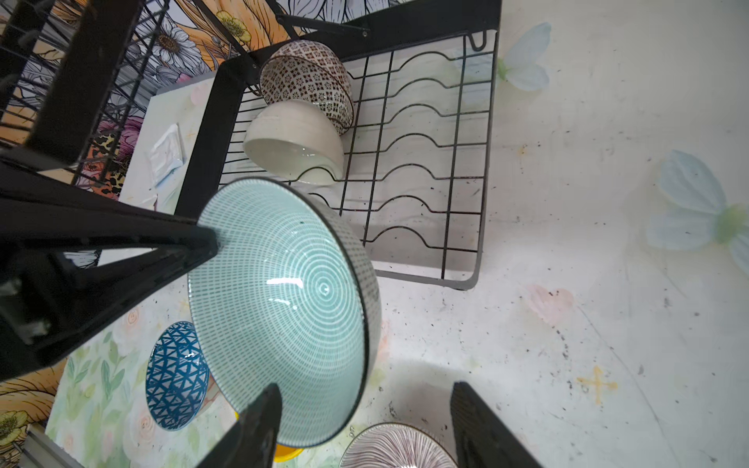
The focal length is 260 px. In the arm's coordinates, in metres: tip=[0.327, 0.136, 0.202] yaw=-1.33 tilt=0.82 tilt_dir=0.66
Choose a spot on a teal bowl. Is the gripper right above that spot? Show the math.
Teal bowl: at (284, 296)
Where the gripper would land: (366, 397)
Error right in the picture ≈ -0.069 m
Error up in the picture ≈ 0.039 m
Picture right, in the arm's axes = (cos(yaw), sin(yaw)) = (cos(-1.33), sin(-1.33)) = (0.238, -0.971)
Picture up, in the arm's axes = (-sin(yaw), cos(yaw)) = (0.971, 0.238)
Move = error right × picture right + error up × picture up = -0.069 × (0.238, -0.971) + 0.039 × (0.971, 0.238) = (0.021, 0.076) m
Goal = tip + move = (0.327, 0.136) + (0.021, 0.076) = (0.348, 0.212) m
Length of the move = √(0.021² + 0.076²) = 0.079 m
Lined up (within 0.02 m)? 0.079 ≥ 0.02, so no
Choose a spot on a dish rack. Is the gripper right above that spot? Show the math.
Dish rack: at (409, 194)
Where the gripper would land: (366, 397)
Error right in the picture ≈ -0.023 m (measured parallel to the ground, though from here the point appears right of the landing spot)
Error up in the picture ≈ 0.162 m
Picture right, in the arm's axes = (cos(yaw), sin(yaw)) = (cos(-1.33), sin(-1.33)) = (0.238, -0.971)
Picture up, in the arm's axes = (-sin(yaw), cos(yaw)) = (0.971, 0.238)
Move = error right × picture right + error up × picture up = -0.023 × (0.238, -0.971) + 0.162 × (0.971, 0.238) = (0.152, 0.061) m
Goal = tip + move = (0.327, 0.136) + (0.152, 0.061) = (0.479, 0.197) m
Length of the move = √(0.152² + 0.061²) = 0.164 m
Lined up (within 0.02 m)? 0.164 ≥ 0.02, so no
